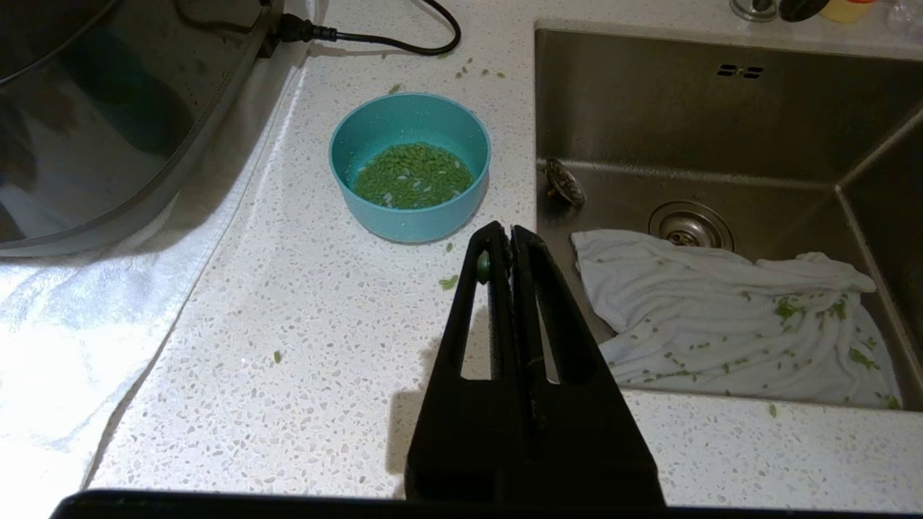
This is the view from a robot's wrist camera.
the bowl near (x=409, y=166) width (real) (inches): 4.1
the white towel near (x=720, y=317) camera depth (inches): 19.4
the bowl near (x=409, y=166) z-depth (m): 0.342
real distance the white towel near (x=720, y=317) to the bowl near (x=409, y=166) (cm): 37.3
